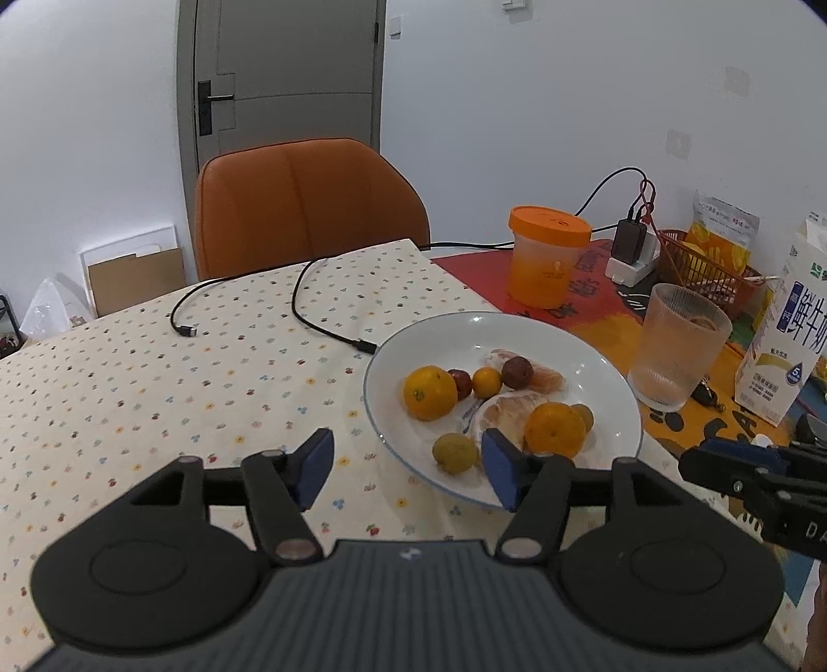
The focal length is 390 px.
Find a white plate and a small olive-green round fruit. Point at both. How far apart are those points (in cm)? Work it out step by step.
White plate: at (455, 339), depth ≈ 32.8 cm
Small olive-green round fruit: at (455, 451), depth ≈ 23.0 cm
Gap across the image ≈ 7.1 cm
Depth gap = 32.8 − 23.0 = 9.8 cm
Distance = √(gap across the image² + depth gap²) = √(7.1² + 9.8²) = 12.1 cm
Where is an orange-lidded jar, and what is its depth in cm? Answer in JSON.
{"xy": [549, 239], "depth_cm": 38.4}
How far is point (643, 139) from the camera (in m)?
0.60
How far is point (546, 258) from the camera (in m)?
0.41
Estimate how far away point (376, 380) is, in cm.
26.6
